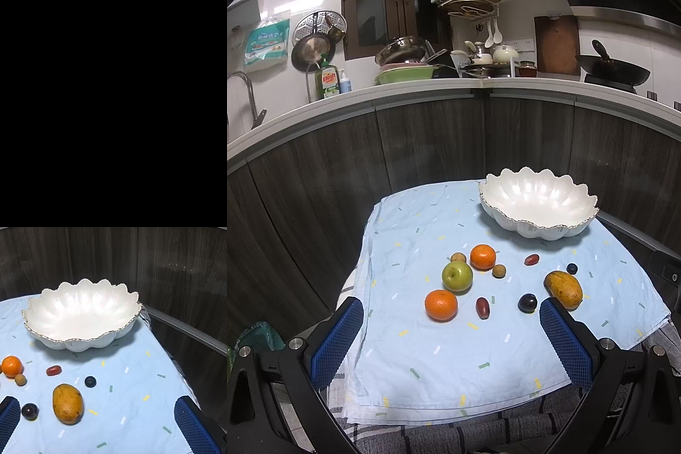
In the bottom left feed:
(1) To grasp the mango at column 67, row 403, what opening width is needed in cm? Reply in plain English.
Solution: The physical width of the mango at column 67, row 403 comes out to 5 cm.
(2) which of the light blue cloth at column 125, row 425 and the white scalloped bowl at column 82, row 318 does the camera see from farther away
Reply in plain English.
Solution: In terms of distance to the camera, between the light blue cloth at column 125, row 425 and the white scalloped bowl at column 82, row 318 the larger belongs to the white scalloped bowl.
